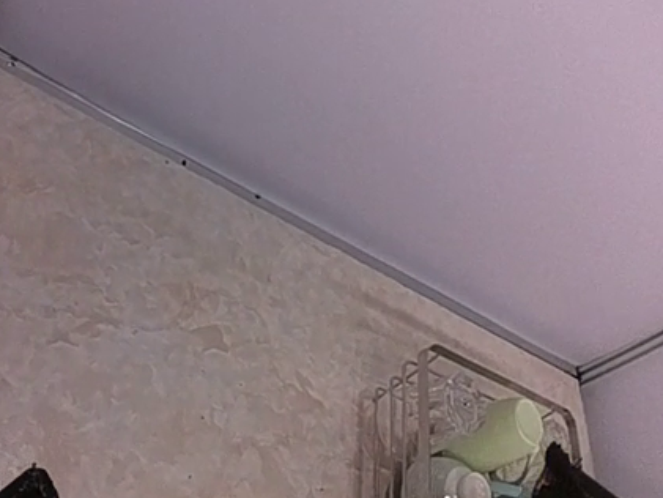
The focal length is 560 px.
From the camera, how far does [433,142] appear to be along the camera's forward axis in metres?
0.621

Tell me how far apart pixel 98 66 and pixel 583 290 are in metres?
0.780

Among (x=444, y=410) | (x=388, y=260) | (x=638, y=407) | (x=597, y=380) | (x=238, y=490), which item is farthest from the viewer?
(x=597, y=380)

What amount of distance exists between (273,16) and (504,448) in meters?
0.510

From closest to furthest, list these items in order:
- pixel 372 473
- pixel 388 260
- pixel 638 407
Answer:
pixel 372 473
pixel 388 260
pixel 638 407

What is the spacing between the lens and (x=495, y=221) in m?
0.725

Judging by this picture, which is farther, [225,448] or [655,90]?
[655,90]

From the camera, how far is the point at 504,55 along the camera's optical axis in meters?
0.525

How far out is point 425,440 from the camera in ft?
1.584

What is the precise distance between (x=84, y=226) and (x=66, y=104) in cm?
15.3

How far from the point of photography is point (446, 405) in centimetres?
52.4

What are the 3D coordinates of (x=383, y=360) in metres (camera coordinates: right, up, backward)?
(0.064, -0.135, -0.668)

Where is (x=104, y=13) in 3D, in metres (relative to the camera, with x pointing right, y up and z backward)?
(-0.224, 0.235, -0.489)

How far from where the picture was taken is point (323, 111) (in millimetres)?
589

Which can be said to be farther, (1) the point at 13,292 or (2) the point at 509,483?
(2) the point at 509,483

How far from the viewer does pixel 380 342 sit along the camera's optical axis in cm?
67.9

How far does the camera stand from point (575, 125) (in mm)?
592

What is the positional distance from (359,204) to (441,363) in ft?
0.775

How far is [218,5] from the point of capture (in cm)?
48.8

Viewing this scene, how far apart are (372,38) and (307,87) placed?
0.090 meters

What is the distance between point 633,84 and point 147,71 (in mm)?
535

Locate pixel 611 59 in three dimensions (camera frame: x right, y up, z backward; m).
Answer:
(0.302, 0.197, -0.519)

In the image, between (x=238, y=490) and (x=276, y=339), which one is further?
(x=276, y=339)
